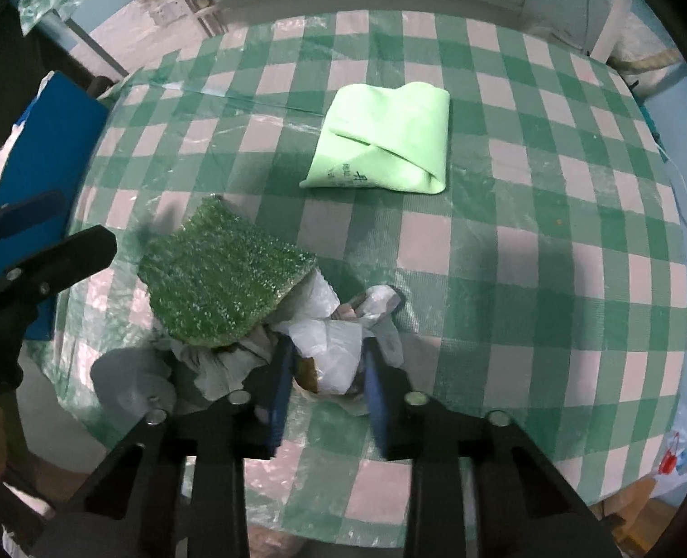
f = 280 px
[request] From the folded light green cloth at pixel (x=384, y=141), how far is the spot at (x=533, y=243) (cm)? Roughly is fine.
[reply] 11 cm
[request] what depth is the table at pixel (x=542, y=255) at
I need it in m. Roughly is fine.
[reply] 0.14 m
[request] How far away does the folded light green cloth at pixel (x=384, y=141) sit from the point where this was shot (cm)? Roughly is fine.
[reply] 15 cm
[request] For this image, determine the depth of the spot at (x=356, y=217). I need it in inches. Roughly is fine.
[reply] 6 in
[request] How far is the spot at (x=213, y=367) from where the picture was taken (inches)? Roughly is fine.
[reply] 4 in
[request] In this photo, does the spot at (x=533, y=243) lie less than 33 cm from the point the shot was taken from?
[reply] Yes
